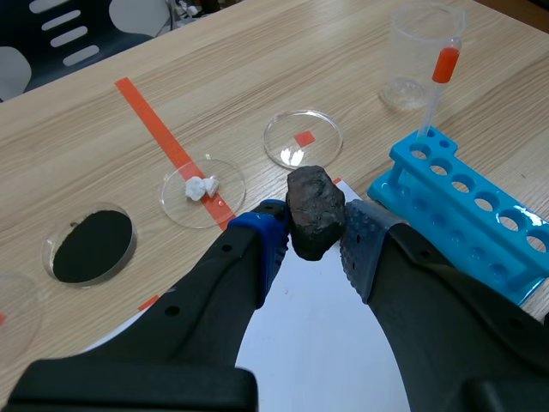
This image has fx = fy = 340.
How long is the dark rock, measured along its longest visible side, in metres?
0.040
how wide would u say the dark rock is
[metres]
0.024
